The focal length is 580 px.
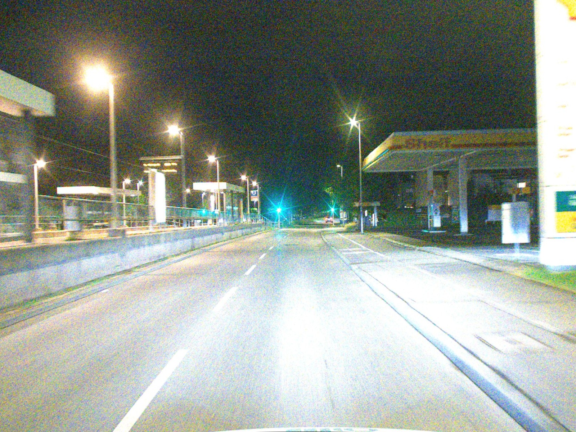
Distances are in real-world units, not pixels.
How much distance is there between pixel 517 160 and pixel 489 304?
34.9 meters

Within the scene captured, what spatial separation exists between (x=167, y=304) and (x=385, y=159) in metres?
27.4

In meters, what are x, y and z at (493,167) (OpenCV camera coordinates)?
(17.54, -3.94, 49.11)

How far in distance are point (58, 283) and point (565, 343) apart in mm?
9343

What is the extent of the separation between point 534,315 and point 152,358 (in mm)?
4930

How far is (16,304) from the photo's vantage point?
32.5ft

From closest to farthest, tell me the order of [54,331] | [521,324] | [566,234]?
[521,324]
[54,331]
[566,234]

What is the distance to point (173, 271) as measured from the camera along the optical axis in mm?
17744

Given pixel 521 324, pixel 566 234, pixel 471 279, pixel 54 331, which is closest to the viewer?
pixel 521 324

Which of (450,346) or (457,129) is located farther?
(457,129)

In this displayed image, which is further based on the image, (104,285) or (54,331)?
(104,285)

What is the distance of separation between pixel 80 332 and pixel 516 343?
18.6ft

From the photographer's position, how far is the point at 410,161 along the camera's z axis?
1544 inches

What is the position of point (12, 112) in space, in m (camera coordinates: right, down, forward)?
(-5.17, -1.86, 11.04)

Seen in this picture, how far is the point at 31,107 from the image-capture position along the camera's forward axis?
10.7m

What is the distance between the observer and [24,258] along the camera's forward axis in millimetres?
10039

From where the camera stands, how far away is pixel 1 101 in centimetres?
986

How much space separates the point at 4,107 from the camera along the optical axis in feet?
34.5

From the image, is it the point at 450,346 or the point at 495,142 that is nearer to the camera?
the point at 450,346

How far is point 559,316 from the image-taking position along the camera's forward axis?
750 cm

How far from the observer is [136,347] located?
6991mm

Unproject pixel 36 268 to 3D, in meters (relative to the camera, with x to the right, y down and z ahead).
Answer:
(-4.50, 0.89, 10.50)

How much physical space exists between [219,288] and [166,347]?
597cm
